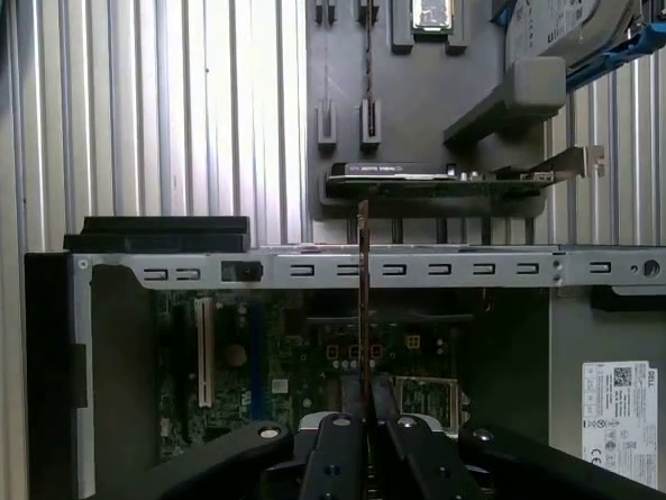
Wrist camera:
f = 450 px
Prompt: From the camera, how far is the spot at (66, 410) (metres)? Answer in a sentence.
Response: It's 0.209 m away.

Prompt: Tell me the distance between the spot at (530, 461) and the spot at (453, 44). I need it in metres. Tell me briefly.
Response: Approximately 0.351 m.

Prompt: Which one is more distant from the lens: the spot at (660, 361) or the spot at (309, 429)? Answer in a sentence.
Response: My answer is the spot at (660, 361).

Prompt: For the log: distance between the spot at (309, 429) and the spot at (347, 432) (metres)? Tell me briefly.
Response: roughly 0.015 m

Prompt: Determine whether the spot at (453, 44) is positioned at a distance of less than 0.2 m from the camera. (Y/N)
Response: N

